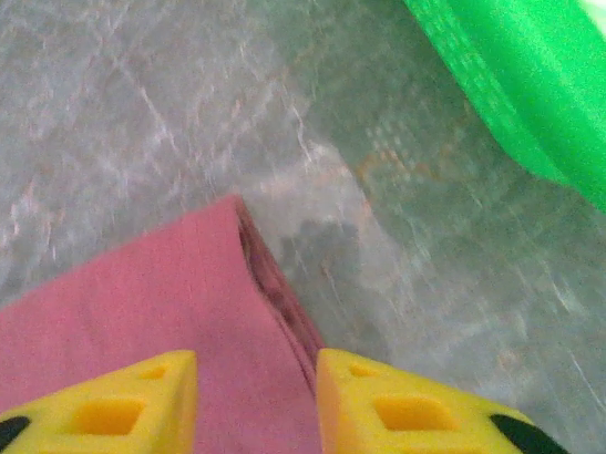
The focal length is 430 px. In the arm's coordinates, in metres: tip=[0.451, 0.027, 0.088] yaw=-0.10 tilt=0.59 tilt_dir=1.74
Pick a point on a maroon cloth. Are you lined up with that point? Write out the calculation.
Maroon cloth: at (201, 287)
Going straight down, the gripper lands at: (287, 325)
Error right in the image ≈ -0.027 m
Error up in the image ≈ 0.013 m
Image right, in the arm's axes = (cos(yaw), sin(yaw)) = (cos(-0.10), sin(-0.10)) = (0.995, -0.100)
Image up, in the arm's axes = (-sin(yaw), cos(yaw)) = (0.100, 0.995)
Move = error right · image right + error up · image up = -0.027 · (0.995, -0.100) + 0.013 · (0.100, 0.995) = (-0.026, 0.016) m
New position = tip + move = (0.451, 0.027) + (-0.026, 0.016) = (0.425, 0.043) m
Length of the move = √((-0.026)² + 0.016²) = 0.031 m
Lined up (within 0.02 m)? 0.031 ≥ 0.02, so no
